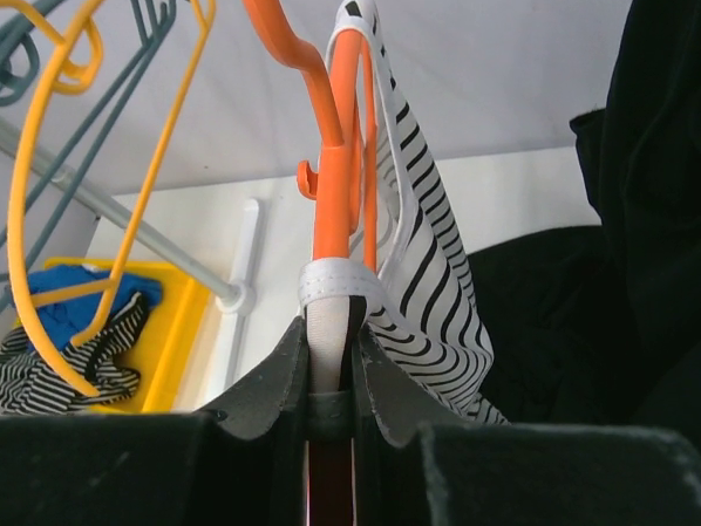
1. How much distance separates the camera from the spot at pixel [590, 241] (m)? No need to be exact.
approx. 0.57 meters
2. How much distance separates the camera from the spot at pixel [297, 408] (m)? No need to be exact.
approx. 0.08 meters
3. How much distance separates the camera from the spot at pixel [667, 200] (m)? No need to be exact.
approx. 0.29 meters
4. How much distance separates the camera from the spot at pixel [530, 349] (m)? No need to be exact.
approx. 0.52 meters
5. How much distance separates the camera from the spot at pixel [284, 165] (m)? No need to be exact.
approx. 0.82 meters
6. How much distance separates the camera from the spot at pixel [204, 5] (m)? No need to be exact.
approx. 0.53 meters
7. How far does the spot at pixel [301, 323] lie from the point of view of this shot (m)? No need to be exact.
approx. 0.13 meters
